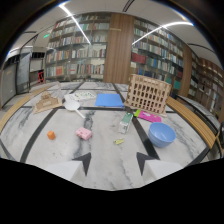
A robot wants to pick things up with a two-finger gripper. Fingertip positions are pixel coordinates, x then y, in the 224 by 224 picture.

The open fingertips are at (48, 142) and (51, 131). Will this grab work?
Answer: Yes

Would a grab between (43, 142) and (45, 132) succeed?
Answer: No

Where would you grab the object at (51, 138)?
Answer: [[46, 138], [56, 134]]

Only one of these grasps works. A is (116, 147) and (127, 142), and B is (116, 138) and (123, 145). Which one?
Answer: B

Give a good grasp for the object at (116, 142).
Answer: [[116, 138], [122, 145]]

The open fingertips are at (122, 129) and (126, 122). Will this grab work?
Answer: No

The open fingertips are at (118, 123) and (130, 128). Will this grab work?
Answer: Yes

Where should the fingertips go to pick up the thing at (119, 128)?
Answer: [[118, 121], [133, 126]]

